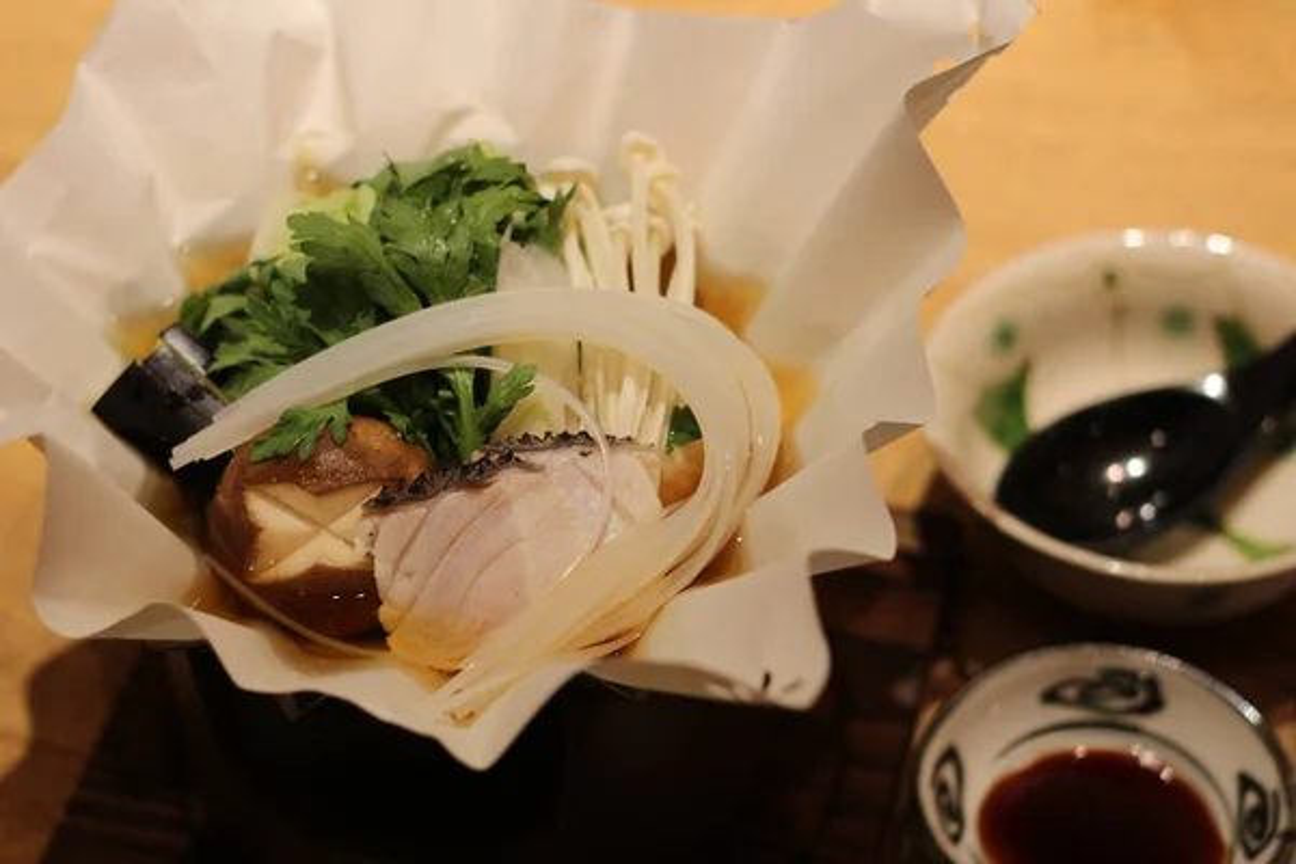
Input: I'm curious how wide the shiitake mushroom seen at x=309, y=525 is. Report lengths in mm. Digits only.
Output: 44
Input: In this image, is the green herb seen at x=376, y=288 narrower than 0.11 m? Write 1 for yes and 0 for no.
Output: 1
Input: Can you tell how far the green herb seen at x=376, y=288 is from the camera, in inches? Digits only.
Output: 18.1
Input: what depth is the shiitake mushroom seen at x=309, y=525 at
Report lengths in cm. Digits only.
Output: 43.2
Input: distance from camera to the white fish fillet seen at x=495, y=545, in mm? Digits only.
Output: 422
